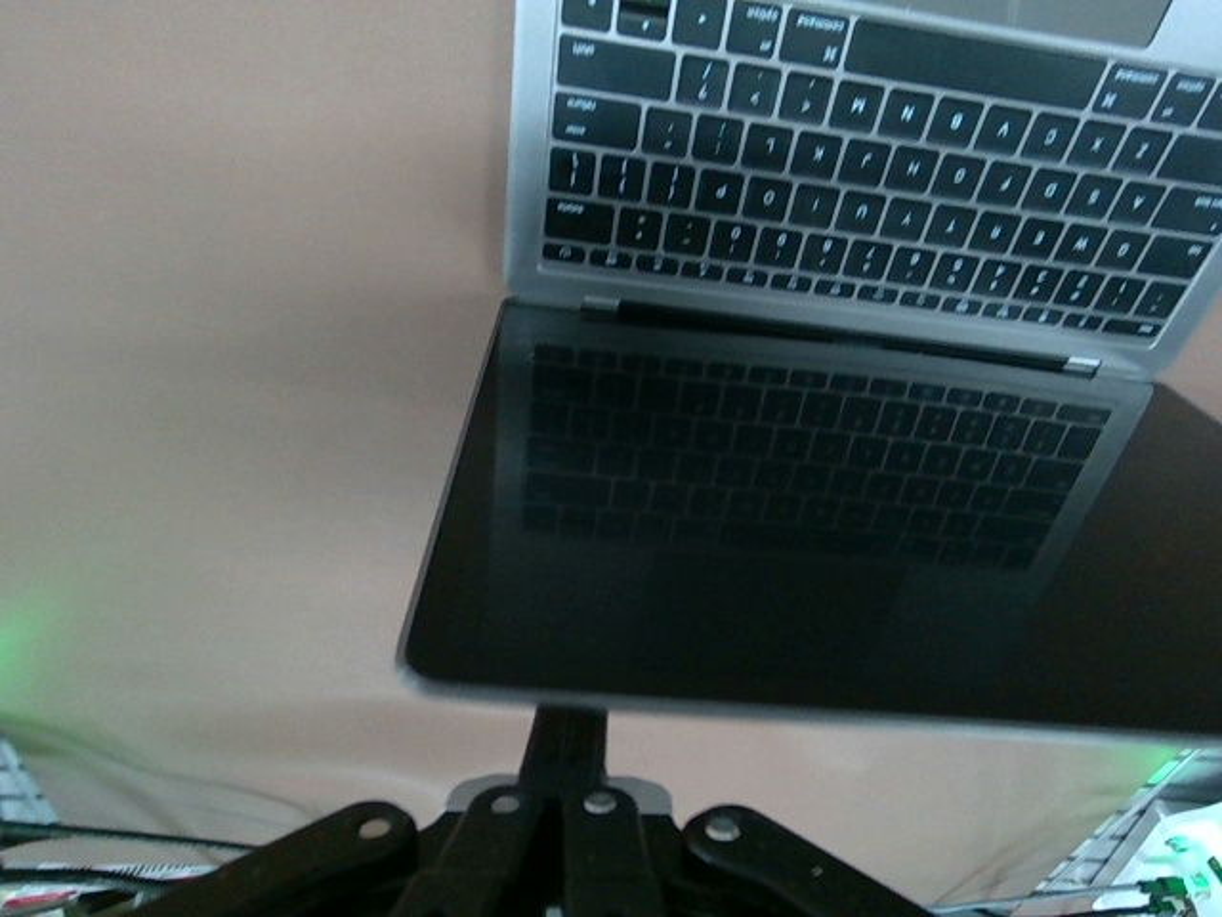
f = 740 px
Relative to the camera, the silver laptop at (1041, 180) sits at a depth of 28 centimetres.
